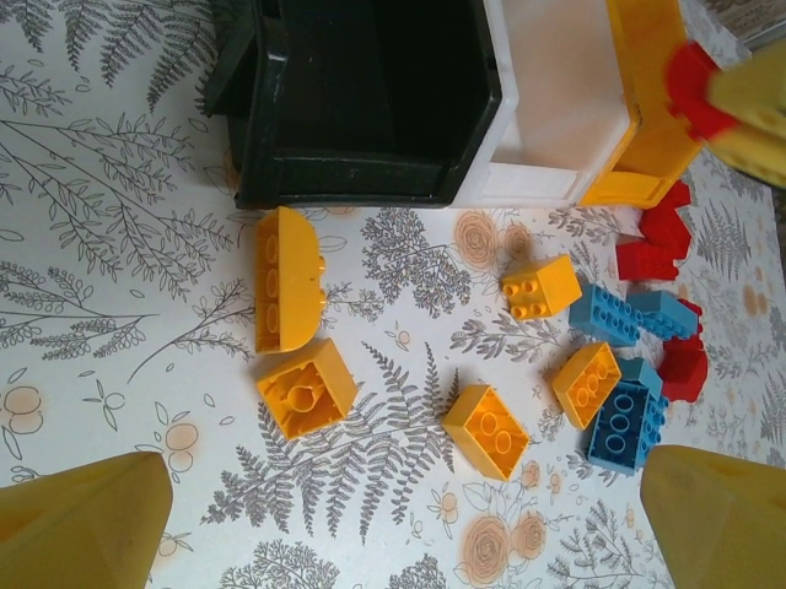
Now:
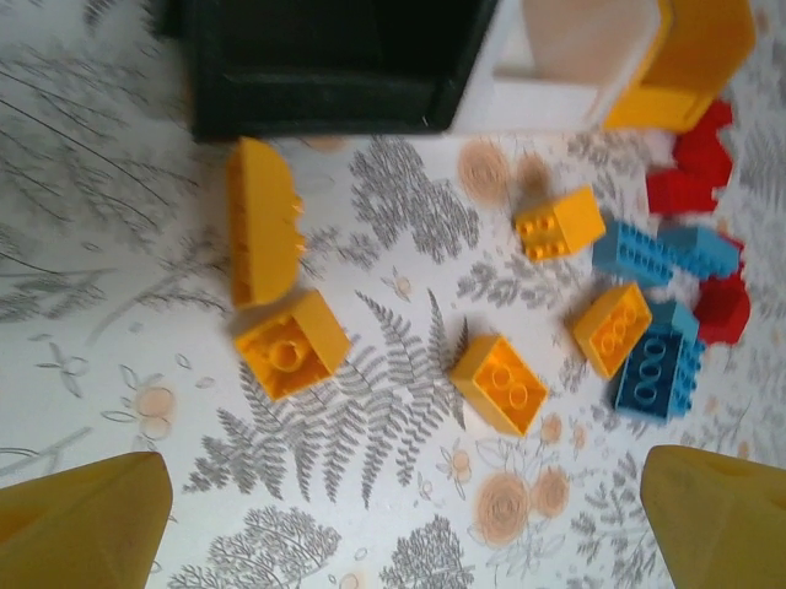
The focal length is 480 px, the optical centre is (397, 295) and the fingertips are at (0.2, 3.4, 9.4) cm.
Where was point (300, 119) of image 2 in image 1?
[328, 192]
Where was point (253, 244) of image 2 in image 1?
[282, 297]
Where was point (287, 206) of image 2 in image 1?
[315, 267]
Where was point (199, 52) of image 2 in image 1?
[253, 136]
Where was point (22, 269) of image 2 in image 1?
[78, 312]
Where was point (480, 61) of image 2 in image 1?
[481, 150]
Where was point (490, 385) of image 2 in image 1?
[479, 431]
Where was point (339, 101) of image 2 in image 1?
[361, 177]
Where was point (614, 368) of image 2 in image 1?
[588, 420]
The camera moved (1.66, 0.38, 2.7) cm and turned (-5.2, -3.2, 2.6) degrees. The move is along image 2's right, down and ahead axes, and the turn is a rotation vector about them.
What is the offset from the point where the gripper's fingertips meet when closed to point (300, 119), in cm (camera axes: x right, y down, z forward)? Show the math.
Match in image 1: (328, 192)
Lens distortion: small
Corrected for the turn = (328, 192) rotated by (5.2, 3.2, -2.6) degrees = (348, 149)
Shift in x = 348 - 300 = 48 px
Pixels from centre = 348 - 397 = -49 px
Depth = (focal length * move right - pixels from centre * move ahead) / shift = (480 * 1.66 - (-49) * 2.7) / 48 = (796.8 - (-132.3)) / 48 = 929.1 / 48 = 19.4 cm
Right of the camera = (x - centre x) * depth / focal length = (300 - 397) * 19.4 / 480 = -3.9 cm
Down from the camera = (y - centre y) * depth / focal length = (119 - 295) * 19.4 / 480 = -7.1 cm
From the fingertips = (right, down, depth) - fingertips = (-3.9, -7.1, 19.4) - (0.2, 3.4, 9.4) = (-4.1, -10.5, 10.0) cm
Between the fingers? no
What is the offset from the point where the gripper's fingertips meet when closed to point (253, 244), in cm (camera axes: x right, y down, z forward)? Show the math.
Match in image 1: (282, 297)
Lens distortion: small
Corrected for the turn = (282, 297) rotated by (5.2, 3.2, -2.6) degrees = (309, 258)
Shift in x = 309 - 253 = 56 px
Pixels from centre = 309 - 397 = -88 px
Depth = (focal length * move right - pixels from centre * move ahead) / shift = (480 * 1.66 - (-88) * 2.7) / 56 = (796.8 - (-237.6)) / 56 = 1034.4 / 56 = 18.5 cm
Right of the camera = (x - centre x) * depth / focal length = (253 - 397) * 18.5 / 480 = -5.5 cm
Down from the camera = (y - centre y) * depth / focal length = (244 - 295) * 18.5 / 480 = -2.0 cm
From the fingertips = (right, down, depth) - fingertips = (-5.5, -2.0, 18.5) - (0.2, 3.4, 9.4) = (-5.7, -5.4, 9.1) cm
Between the fingers? no
